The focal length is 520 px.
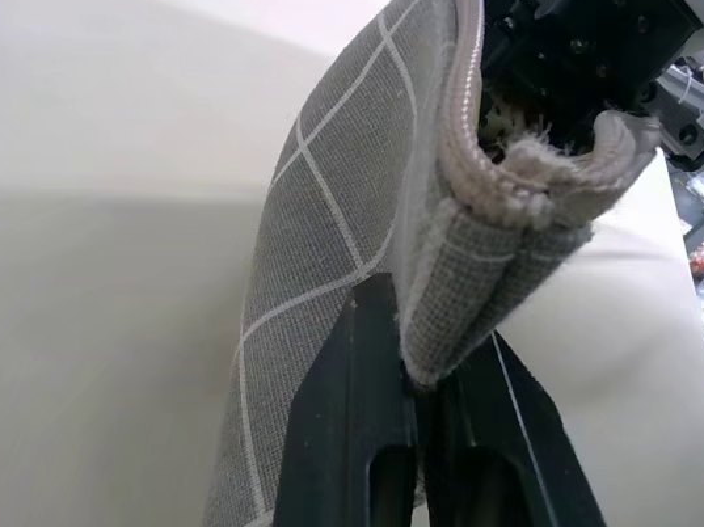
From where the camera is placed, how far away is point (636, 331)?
0.880 ft

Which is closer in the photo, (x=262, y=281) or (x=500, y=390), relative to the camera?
(x=500, y=390)

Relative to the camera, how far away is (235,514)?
9.6 cm

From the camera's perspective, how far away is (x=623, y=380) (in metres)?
0.238

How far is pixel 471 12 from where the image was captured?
0.283ft

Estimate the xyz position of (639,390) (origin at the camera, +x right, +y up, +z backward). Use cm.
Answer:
(13.5, -6.0, -23.7)

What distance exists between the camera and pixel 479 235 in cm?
5.5

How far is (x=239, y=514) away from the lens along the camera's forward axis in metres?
0.094

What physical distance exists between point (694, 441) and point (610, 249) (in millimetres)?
127

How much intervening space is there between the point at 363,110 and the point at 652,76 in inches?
3.72

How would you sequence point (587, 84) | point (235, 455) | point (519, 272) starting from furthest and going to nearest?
point (587, 84) > point (235, 455) > point (519, 272)

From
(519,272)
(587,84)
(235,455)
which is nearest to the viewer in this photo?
(519,272)

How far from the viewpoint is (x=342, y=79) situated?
0.131 metres

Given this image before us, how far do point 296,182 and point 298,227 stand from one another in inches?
0.53

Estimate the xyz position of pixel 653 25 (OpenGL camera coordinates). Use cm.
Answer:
(8.6, 6.8, -14.2)

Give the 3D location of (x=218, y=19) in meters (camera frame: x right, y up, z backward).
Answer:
(-0.088, 0.161, -0.336)

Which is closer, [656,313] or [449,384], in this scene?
[449,384]

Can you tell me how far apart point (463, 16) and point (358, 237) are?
1.88 inches

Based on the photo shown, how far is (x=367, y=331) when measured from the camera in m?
0.069

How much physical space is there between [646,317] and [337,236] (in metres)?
0.236

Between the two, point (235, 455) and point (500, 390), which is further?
point (235, 455)

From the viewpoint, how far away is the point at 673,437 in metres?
0.225
